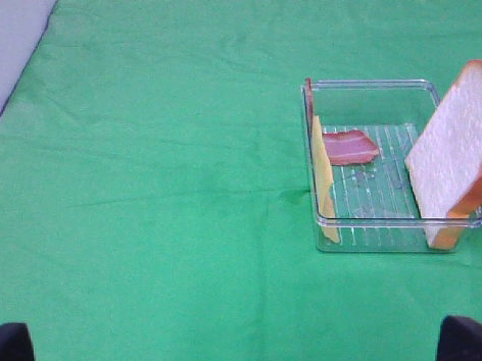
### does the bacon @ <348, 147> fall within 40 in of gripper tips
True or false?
True

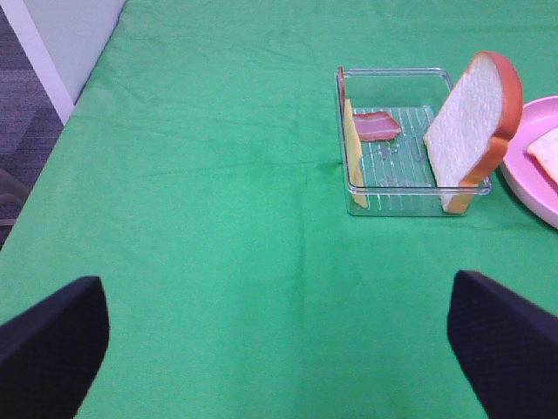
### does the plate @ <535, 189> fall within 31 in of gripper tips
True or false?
True

